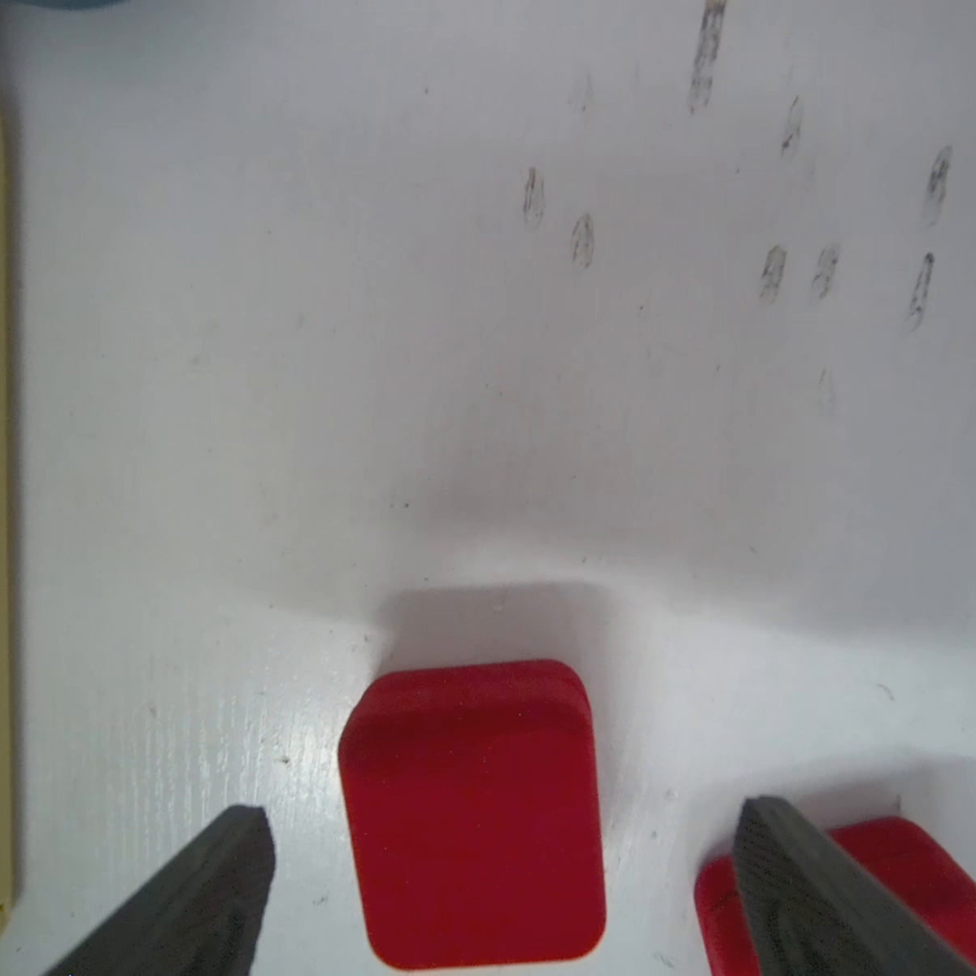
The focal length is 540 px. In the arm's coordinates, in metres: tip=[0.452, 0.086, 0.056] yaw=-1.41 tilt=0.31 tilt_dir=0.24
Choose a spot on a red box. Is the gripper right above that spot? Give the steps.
Red box: at (471, 812)
Going straight down, the gripper lands at: (472, 760)
Offset right in the picture ~ 0.000 m
Offset up in the picture ~ -0.011 m
Picture right, in the arm's axes = (cos(yaw), sin(yaw)) = (cos(-1.41), sin(-1.41)) = (0.160, -0.987)
Picture up, in the arm's axes = (-sin(yaw), cos(yaw)) = (0.987, 0.160)
Move = offset right * picture right + offset up * picture up = 0.000 * (0.160, -0.987) + (-0.011) * (0.987, 0.160) = (-0.011, -0.002) m
New position = tip + move = (0.452, 0.086) + (-0.011, -0.002) = (0.441, 0.084) m
Distance to move = sqrt((-0.011)**2 + (-0.002)**2) = 0.011 m
Lined up (within 0.02 m)? 0.011 < 0.02, so yes
